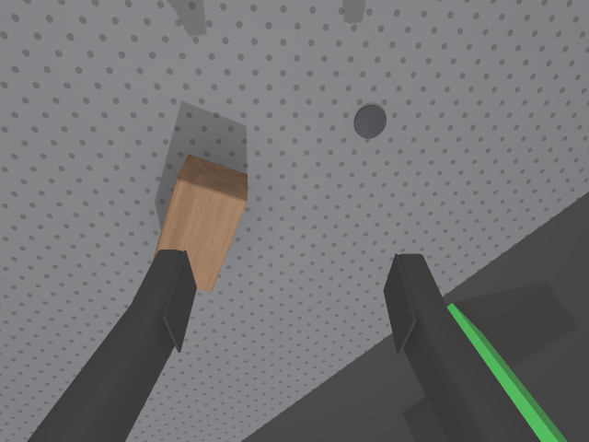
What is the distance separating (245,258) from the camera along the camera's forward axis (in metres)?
0.257

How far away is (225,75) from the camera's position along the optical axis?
7.76 inches

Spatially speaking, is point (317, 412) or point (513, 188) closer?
point (513, 188)

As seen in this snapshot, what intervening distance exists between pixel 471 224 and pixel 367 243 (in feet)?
0.269

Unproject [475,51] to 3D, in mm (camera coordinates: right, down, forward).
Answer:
(108, -101, 207)

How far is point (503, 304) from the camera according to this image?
1.637 metres

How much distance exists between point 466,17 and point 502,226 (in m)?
0.156

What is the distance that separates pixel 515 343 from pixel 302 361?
1.920 m

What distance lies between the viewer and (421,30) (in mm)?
198

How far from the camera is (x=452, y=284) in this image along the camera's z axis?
29.4 cm

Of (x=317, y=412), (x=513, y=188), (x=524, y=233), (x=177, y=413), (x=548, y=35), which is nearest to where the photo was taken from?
(x=548, y=35)

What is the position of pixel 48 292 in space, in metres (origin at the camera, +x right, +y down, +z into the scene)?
(-0.178, 0.052, 0.250)

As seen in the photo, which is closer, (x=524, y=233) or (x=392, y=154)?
(x=392, y=154)

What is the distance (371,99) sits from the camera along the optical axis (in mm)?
213

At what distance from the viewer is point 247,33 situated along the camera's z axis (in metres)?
0.188

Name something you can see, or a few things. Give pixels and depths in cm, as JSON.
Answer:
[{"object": "block", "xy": [203, 216], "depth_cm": 18.9}, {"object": "coin", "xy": [370, 122], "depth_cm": 21.7}]

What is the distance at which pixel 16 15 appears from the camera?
6.80 inches

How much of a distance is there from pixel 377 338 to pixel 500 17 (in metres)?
0.255
